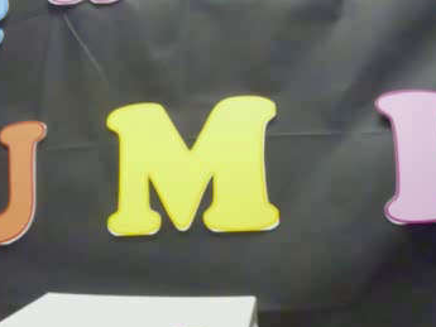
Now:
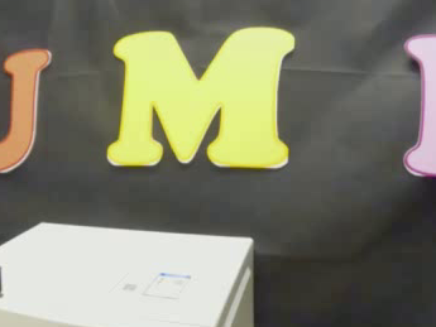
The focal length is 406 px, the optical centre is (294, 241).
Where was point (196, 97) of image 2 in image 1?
[189, 167]
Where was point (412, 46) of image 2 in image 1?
[382, 103]
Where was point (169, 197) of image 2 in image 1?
[171, 263]
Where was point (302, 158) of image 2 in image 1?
[292, 218]
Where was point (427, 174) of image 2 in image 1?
[408, 222]
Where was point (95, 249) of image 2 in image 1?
[107, 313]
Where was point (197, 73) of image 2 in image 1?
[188, 144]
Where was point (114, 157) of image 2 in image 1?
[114, 227]
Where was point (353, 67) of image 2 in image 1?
[330, 128]
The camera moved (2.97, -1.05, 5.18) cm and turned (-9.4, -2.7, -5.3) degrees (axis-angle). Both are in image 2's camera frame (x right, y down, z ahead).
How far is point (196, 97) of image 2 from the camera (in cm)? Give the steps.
Same point in image 1: (189, 167)
Lens distortion: too large to triangulate
Depth by eye ≈ 72.0 cm
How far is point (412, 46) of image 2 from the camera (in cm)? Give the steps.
Same point in image 1: (382, 103)
Lens distortion: too large to triangulate
Depth by eye ≈ 65.9 cm
